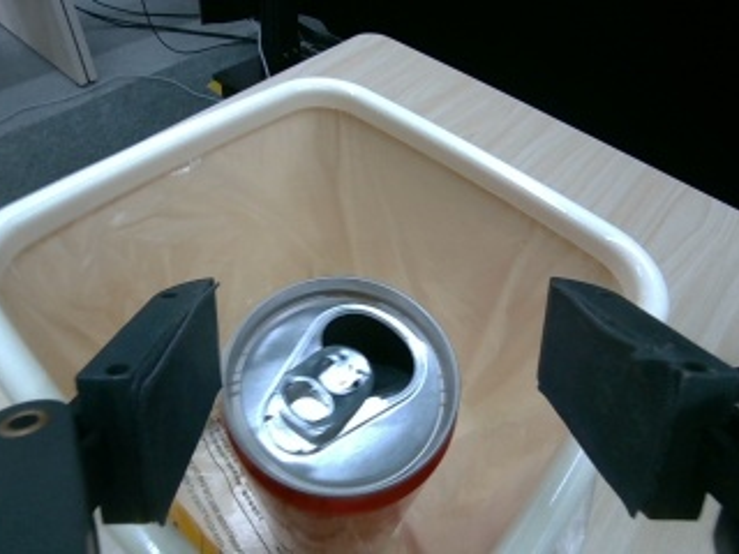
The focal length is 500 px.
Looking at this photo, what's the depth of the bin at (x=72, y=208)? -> 0.146 m
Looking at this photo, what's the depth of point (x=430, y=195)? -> 0.202 m
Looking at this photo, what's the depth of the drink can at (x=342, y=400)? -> 0.111 m
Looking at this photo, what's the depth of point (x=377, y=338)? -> 0.122 m
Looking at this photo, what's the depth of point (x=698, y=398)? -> 0.068 m
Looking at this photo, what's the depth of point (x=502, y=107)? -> 0.470 m
